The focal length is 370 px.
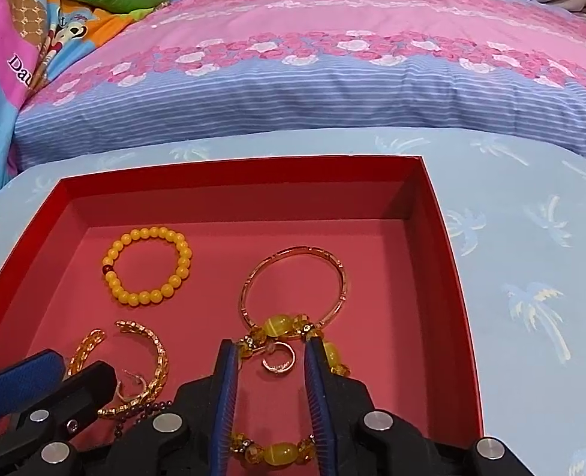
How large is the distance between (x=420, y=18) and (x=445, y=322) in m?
0.525

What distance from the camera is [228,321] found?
0.192 m

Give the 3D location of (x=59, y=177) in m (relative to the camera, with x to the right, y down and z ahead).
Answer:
(-0.241, -0.067, 0.329)

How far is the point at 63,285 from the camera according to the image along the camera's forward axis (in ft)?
0.719

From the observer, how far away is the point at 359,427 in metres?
0.074

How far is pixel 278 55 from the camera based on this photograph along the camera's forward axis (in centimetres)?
38.1

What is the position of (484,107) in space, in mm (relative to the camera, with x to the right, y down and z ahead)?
(188, -129, 314)

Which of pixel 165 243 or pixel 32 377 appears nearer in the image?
pixel 32 377

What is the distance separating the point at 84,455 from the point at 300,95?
0.339 m

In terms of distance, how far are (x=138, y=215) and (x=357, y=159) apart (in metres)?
0.151

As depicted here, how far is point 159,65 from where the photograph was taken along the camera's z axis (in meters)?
0.401

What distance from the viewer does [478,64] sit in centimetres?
34.4

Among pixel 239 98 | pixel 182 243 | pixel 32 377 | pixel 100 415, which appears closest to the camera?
pixel 32 377

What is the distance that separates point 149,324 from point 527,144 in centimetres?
34.1

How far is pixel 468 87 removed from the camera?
31.4 cm

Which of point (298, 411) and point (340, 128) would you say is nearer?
point (298, 411)

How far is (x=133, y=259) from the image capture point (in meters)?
0.228
